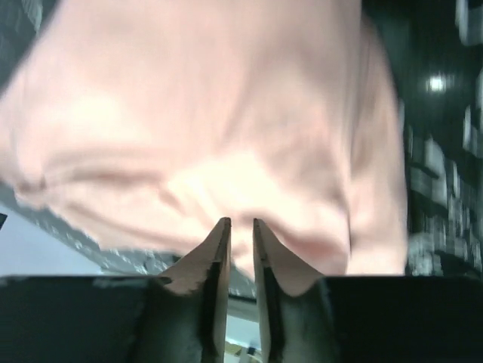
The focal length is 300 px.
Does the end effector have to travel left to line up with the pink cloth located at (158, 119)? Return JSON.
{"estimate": true}
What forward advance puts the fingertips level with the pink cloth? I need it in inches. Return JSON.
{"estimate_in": 4.1}
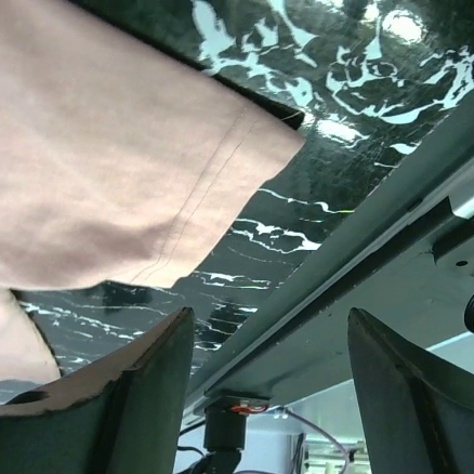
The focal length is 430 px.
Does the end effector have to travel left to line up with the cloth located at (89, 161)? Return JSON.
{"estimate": true}
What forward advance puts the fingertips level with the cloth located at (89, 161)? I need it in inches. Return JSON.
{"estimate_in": 2.6}
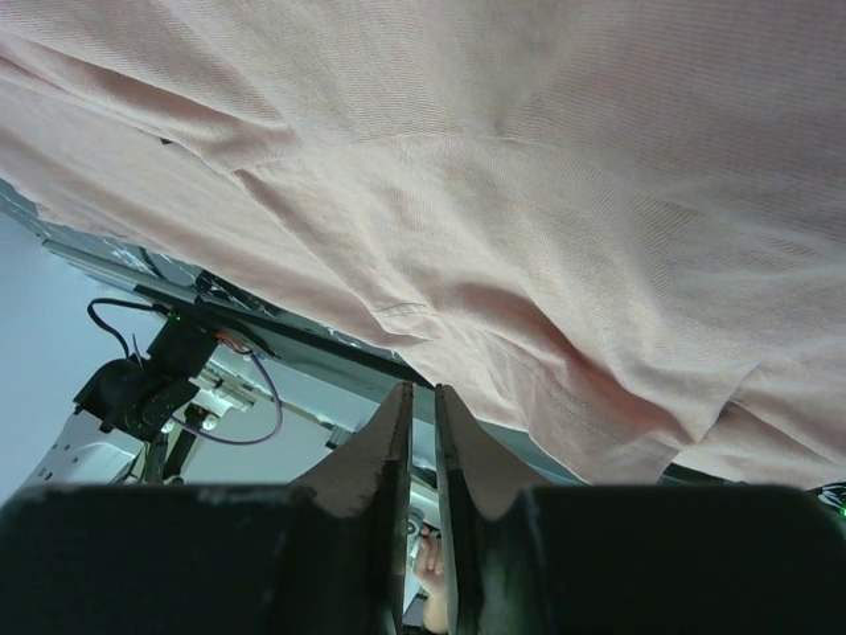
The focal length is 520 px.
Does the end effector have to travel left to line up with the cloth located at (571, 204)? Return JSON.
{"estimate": false}
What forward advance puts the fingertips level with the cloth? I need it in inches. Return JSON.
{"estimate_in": 0.8}
